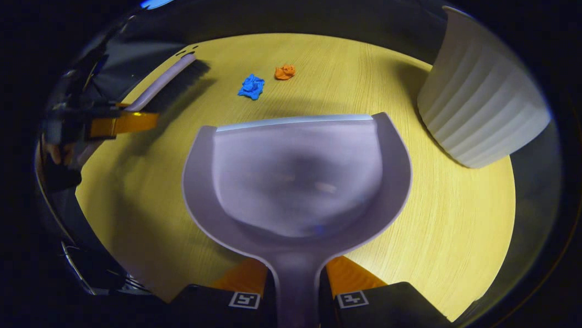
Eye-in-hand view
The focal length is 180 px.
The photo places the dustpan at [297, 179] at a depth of 6.5 inches.
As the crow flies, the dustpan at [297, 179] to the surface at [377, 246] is 4.6 inches.
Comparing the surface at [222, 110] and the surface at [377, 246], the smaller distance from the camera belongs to the surface at [377, 246].
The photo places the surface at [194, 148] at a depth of 6.3 inches.
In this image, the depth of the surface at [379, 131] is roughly 6.4 inches.
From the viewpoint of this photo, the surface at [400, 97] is 9.3 inches away.
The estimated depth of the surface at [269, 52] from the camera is 12.8 inches.
